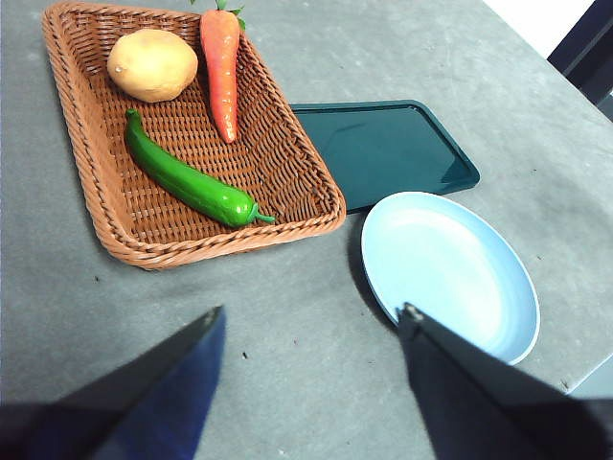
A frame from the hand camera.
Compared with the fingertips, the yellow potato @ (153, 65) sits off to the side by 0.144 m to the left.
Aiming the tool tip at the orange carrot @ (220, 72) without moving forward requires 0.094 m to the left and 0.067 m up.
Measured at the fingertips, my distance to the green pepper @ (192, 182) is 0.263 m.
To center on the brown wicker basket @ (91, 187), the arm must translate left.
Looking down the gripper's axis, the fingertips are behind the orange carrot @ (220, 72) by 0.358 m.
